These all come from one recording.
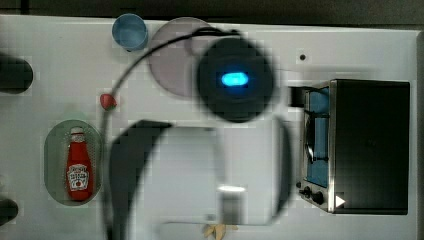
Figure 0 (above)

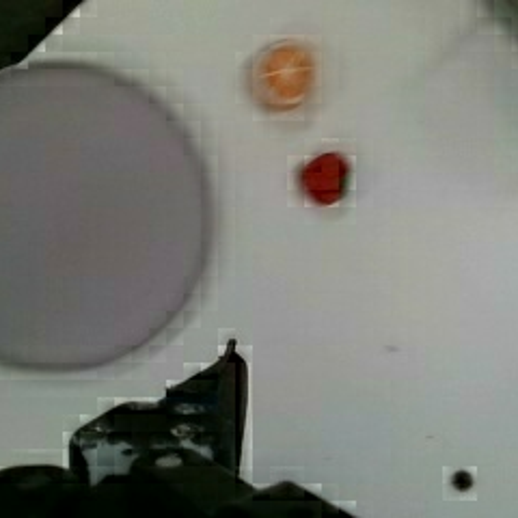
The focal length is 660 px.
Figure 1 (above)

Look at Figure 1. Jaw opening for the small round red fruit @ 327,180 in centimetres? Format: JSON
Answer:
{"value_cm": 3.5}
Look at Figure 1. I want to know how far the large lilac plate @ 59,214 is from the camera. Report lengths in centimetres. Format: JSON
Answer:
{"value_cm": 54.5}
